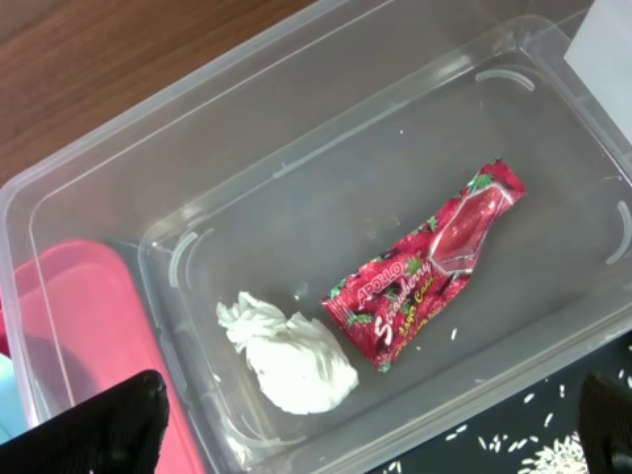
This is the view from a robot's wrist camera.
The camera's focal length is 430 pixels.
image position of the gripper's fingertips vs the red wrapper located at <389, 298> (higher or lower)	lower
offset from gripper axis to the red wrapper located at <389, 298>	0.9 cm right / 6.3 cm down
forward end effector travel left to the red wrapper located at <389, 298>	13.5 cm
